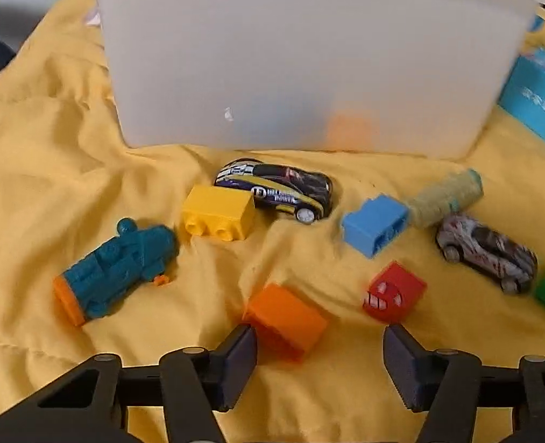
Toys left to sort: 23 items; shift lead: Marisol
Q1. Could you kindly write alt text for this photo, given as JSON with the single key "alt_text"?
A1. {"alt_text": "Small toys, including dark toy cars and colourful blocks, scattered on a wrinkled yellow cloth in front of a white container, with black gripper fingers at the bottom."}

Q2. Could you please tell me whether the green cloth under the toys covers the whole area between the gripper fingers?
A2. The cloth is yellow, not green.

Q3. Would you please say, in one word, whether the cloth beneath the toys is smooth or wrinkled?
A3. Wrinkled

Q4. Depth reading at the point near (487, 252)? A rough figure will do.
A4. I'd say 19 centimetres.

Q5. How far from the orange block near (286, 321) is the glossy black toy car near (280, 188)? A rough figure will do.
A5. 7 centimetres

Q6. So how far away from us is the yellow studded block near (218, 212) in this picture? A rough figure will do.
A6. It's about 19 centimetres away.

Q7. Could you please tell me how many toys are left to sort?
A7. 23 items

